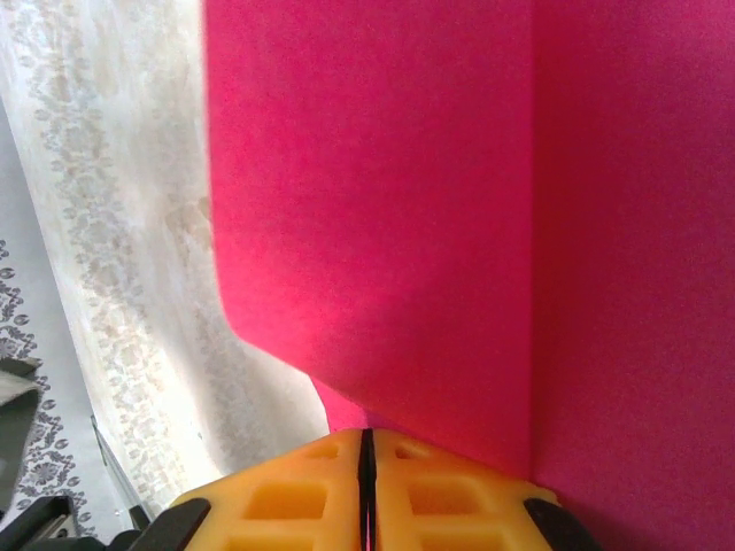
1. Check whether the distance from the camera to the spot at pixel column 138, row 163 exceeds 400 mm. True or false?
False.
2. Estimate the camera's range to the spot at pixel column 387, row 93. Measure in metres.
Roughly 0.068 m from the viewpoint.
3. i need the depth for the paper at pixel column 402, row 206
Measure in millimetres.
Depth: 71 mm.
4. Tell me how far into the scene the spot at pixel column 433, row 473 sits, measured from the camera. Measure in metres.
Maybe 0.070 m.
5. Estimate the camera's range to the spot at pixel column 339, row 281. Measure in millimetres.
I'd say 87 mm.
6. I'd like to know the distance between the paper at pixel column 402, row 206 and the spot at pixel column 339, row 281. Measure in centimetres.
Just about 2.3 cm.
